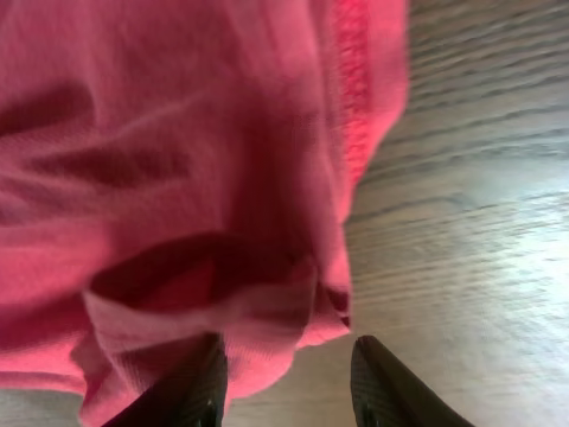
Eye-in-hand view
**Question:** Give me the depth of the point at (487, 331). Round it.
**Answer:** ~5 inches

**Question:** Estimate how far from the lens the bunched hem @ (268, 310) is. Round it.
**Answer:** ~4 inches

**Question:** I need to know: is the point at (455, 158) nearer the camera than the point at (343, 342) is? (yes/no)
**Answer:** yes

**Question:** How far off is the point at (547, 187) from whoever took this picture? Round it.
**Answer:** ~4 inches

